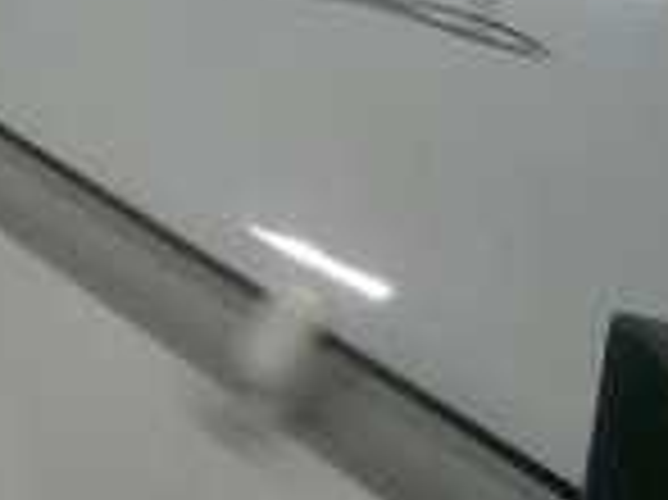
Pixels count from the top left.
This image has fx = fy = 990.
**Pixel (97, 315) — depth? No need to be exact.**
24 centimetres

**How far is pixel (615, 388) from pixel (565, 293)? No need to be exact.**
9 centimetres

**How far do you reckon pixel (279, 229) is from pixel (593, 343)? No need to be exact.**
7 centimetres

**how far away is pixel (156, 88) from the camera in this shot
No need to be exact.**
23 centimetres

